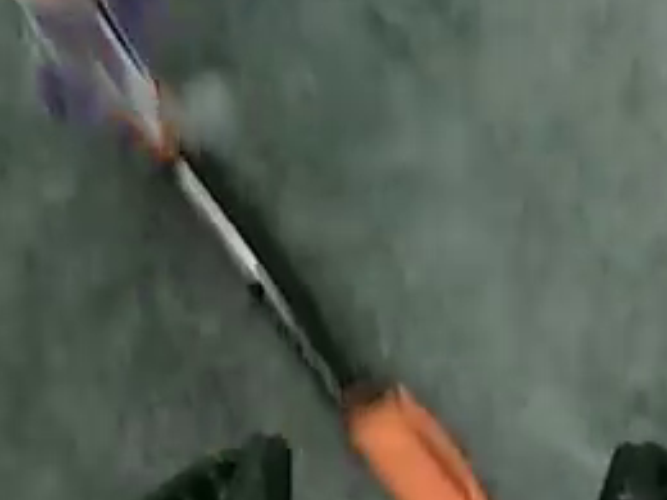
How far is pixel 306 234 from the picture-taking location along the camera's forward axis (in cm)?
25.8

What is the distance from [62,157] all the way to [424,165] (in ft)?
0.264

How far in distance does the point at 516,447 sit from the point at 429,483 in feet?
0.077

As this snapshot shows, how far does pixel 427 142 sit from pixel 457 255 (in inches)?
1.05

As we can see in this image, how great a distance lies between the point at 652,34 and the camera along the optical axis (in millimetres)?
266

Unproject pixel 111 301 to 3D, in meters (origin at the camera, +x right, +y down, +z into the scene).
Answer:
(-0.048, 0.011, 0.255)

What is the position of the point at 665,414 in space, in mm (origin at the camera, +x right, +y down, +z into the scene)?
(74, 36, 253)

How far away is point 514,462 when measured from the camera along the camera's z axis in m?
0.251

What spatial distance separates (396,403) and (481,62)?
8.1 centimetres

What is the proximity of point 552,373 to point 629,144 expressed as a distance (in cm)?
5.5

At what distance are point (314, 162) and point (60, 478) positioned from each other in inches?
3.47

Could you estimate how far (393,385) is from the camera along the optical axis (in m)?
0.253

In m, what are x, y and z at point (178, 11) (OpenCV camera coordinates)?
(-0.035, -0.054, 0.266)

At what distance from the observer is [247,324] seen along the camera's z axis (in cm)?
25.5

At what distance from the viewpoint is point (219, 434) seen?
25.2cm

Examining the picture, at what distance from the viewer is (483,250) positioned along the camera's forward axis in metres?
0.258

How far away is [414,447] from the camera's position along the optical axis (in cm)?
24.2

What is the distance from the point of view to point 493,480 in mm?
251
